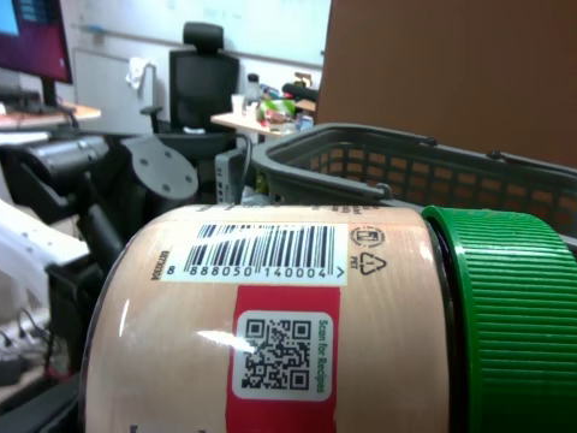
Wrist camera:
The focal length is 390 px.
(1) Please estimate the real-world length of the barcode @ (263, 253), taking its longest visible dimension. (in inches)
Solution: 1.2
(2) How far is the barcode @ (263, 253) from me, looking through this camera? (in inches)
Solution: 2.8
